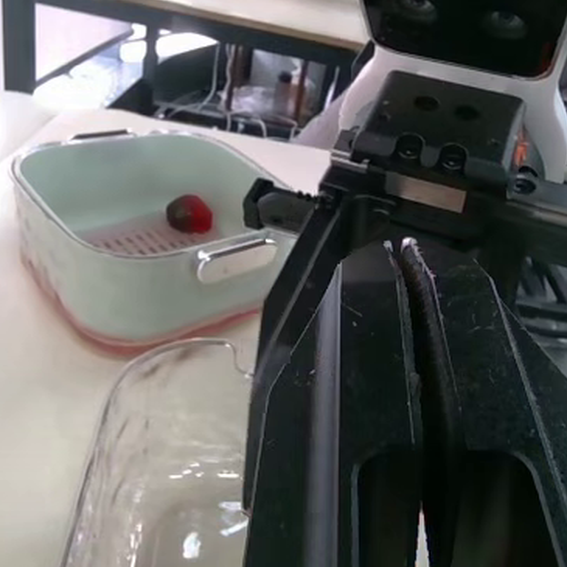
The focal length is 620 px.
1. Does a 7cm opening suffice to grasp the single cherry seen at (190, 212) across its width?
Yes.
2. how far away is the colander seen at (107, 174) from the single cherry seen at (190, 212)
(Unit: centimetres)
I'd say 6.3cm.
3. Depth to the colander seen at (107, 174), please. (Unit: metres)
The colander seen at (107, 174) sits about 0.429m away.
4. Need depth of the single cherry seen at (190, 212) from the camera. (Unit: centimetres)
The camera is 43.7cm from the single cherry seen at (190, 212).
